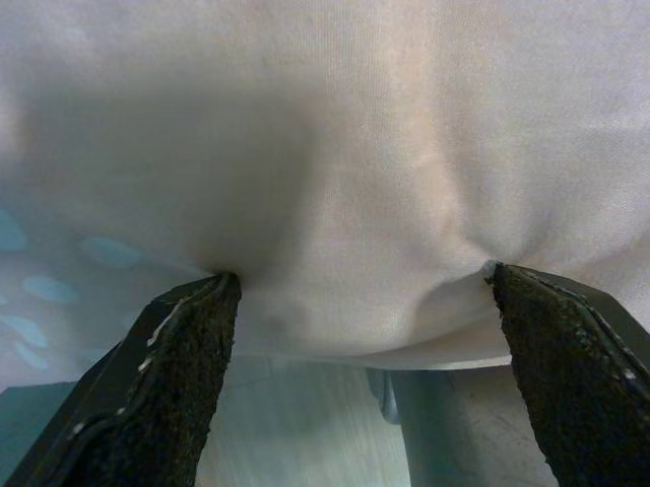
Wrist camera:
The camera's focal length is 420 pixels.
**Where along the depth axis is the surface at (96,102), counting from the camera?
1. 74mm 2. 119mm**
1. 74mm

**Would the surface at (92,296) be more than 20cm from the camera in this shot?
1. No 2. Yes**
1. No

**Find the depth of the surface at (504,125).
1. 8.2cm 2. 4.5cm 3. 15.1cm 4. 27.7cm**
1. 8.2cm

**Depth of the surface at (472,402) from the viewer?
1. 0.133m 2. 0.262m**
1. 0.133m

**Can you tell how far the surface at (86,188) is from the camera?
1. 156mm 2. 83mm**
2. 83mm

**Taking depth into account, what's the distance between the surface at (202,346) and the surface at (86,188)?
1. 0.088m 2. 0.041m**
2. 0.041m

